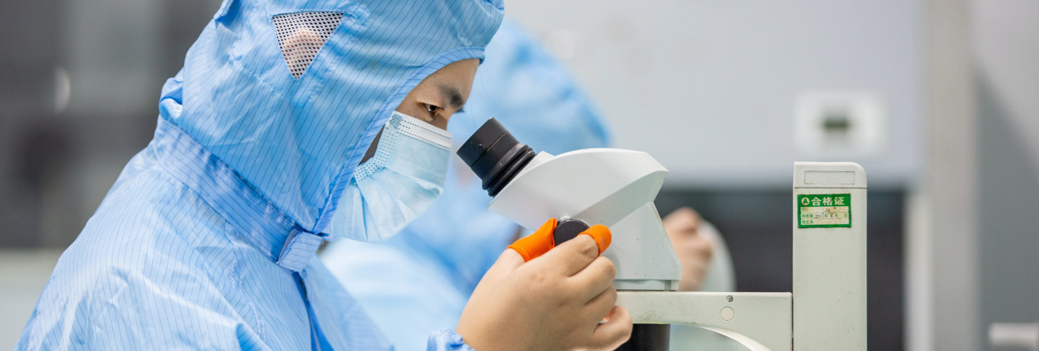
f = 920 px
- closer to viewer the white face mask vs the white wall fixture: the white face mask
- distance camera to the microscope body at pixel [601, 203]: 68.9 cm
- the black rubber eyepiece cup at pixel [495, 156] distance from viewpoint: 71.2 cm
